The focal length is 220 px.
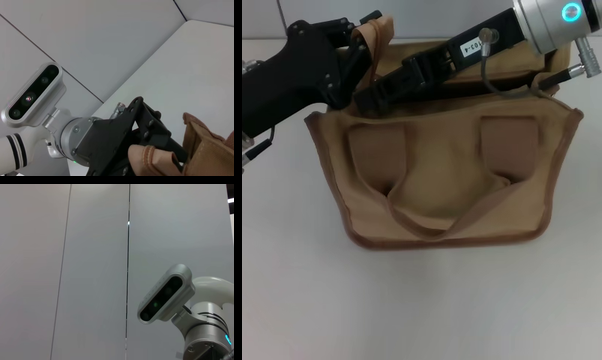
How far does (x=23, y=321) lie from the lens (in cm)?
44.9

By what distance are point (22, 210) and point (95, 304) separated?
33.8cm

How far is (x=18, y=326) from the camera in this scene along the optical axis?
17.24 inches

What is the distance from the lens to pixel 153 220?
35.32 inches

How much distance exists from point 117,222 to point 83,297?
13.86 inches

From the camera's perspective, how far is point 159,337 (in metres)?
0.796

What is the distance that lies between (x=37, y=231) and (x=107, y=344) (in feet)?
1.370

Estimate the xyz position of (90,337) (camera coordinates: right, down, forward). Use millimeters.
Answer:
(-68, 186, 643)

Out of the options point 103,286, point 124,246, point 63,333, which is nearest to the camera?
point 63,333

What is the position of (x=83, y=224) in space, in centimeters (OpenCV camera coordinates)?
(-9.1, -14.3, 65.6)

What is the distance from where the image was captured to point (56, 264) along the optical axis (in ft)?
1.787

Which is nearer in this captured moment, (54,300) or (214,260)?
(54,300)

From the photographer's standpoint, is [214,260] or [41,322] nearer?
[41,322]

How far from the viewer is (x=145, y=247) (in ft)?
2.892

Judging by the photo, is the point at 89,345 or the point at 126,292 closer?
the point at 89,345

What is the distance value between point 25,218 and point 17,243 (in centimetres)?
5.8

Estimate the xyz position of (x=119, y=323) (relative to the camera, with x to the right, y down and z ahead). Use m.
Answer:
(0.016, 0.182, 0.799)

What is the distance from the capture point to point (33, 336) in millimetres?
466

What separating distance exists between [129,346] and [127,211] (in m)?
0.539

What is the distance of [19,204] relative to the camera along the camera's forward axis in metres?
0.463

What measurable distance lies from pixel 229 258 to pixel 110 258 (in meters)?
0.404

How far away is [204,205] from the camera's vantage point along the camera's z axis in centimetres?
83.8

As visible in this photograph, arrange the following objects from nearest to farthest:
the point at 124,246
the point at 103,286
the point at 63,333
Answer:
the point at 63,333 → the point at 103,286 → the point at 124,246
